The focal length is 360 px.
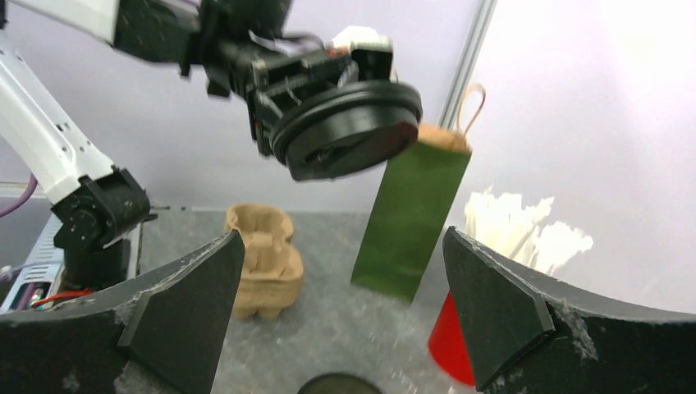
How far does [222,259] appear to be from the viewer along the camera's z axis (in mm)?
125

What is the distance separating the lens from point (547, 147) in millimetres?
745

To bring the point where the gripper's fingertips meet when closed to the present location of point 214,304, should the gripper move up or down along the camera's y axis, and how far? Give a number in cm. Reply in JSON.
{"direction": "down", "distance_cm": 1.8}

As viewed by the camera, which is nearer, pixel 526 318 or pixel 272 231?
pixel 526 318

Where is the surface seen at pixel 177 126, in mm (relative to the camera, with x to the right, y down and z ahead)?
(-339, -144, 711)

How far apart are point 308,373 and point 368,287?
213 mm

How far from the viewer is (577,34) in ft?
2.29

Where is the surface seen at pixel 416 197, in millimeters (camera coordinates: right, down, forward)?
(105, -1, 533)

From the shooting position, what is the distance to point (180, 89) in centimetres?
68.6

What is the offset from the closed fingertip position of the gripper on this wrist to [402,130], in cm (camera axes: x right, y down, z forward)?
(3.2, -5.3, 4.4)

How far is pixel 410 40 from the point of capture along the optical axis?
33.30 inches

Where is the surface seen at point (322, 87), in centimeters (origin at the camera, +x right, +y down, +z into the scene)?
(-1.9, -9.1, 29.2)

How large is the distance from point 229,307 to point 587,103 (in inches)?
30.72

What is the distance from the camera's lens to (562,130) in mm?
718

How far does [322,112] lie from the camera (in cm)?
17.8

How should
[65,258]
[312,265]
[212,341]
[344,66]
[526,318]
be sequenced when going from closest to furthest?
1. [526,318]
2. [212,341]
3. [344,66]
4. [65,258]
5. [312,265]

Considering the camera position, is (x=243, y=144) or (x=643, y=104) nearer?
(x=643, y=104)

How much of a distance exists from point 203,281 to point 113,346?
0.04 m

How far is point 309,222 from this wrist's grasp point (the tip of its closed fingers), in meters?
0.64

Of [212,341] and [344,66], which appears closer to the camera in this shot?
[212,341]

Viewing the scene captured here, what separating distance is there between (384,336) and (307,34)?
606 mm

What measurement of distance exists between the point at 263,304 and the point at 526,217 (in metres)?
0.33

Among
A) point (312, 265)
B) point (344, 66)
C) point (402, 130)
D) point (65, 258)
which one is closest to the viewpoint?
point (402, 130)

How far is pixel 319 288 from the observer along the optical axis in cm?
57.4

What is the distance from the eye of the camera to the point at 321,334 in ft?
1.58

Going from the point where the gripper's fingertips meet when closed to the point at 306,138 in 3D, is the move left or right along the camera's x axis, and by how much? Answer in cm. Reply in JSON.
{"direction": "left", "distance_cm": 1.9}

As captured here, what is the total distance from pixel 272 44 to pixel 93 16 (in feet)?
0.54
